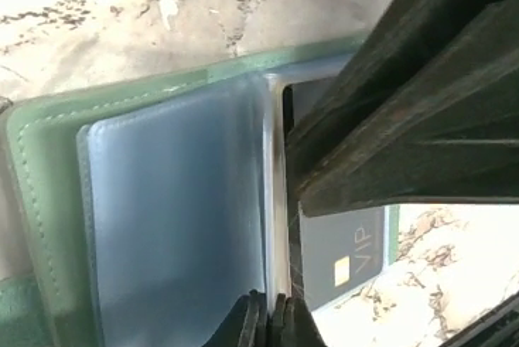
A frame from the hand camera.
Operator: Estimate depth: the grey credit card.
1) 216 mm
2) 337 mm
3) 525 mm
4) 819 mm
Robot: 1
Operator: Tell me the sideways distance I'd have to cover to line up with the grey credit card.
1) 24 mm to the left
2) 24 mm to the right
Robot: 2
